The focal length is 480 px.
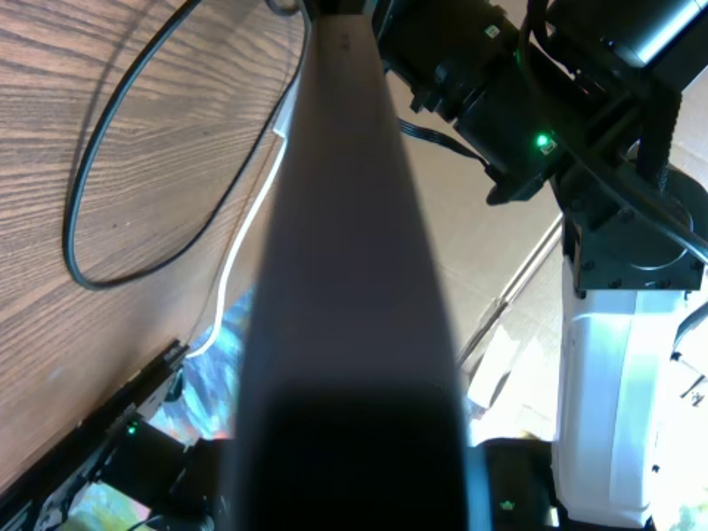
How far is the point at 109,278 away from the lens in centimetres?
32.6

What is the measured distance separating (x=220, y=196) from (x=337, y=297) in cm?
42.2

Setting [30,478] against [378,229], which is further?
[30,478]

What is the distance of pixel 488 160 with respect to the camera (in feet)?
0.845

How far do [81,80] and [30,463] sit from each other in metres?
0.316

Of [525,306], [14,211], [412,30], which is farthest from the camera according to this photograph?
[525,306]

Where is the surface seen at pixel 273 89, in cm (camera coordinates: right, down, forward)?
(-7.1, -15.6, 42.4)

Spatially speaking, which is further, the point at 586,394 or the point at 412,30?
the point at 586,394

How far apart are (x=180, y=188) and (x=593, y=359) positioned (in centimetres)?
30.3

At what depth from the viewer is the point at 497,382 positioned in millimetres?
969

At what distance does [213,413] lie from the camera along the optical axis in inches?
46.33

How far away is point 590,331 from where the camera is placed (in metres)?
0.276

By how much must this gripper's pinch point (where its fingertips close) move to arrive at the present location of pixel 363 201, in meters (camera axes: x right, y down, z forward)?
(0.003, -0.042, -0.034)

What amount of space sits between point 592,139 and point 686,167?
74.9 centimetres

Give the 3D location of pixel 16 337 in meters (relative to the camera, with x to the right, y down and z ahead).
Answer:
(-0.183, 0.039, 0.257)

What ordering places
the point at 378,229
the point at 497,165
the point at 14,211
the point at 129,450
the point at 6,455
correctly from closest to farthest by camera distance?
the point at 378,229 → the point at 14,211 → the point at 497,165 → the point at 6,455 → the point at 129,450

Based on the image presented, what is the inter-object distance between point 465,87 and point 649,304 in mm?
154

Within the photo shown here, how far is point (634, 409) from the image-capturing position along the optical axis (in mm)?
289

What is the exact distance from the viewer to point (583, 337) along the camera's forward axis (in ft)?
0.918

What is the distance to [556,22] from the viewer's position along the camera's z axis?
0.732 feet

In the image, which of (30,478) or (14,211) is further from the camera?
(30,478)

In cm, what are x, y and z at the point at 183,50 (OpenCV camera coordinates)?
(-9.3, -11.7, 26.0)

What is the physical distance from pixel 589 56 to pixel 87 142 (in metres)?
0.240

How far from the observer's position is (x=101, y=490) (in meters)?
0.463

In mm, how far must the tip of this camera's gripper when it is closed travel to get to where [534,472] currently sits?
327

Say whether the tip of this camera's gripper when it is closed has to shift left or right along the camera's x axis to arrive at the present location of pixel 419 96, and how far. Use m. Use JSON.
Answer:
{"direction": "right", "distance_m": 0.036}

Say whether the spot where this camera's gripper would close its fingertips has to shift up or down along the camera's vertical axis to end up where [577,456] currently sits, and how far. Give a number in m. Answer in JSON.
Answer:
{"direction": "down", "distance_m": 0.091}
